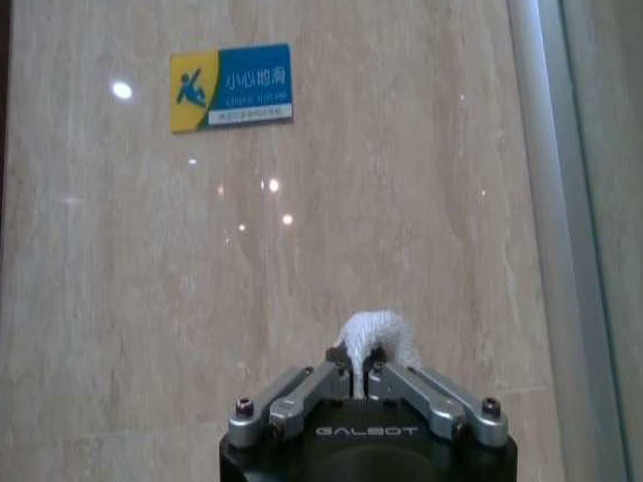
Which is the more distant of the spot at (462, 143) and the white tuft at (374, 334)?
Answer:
The spot at (462, 143).
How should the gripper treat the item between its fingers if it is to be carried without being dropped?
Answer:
The gripper should keep its fingers firmly closed on the soft white cloth until it reaches its destination.
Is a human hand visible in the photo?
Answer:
No, none is visible.
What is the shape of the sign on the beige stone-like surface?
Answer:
The sign is rectangular.
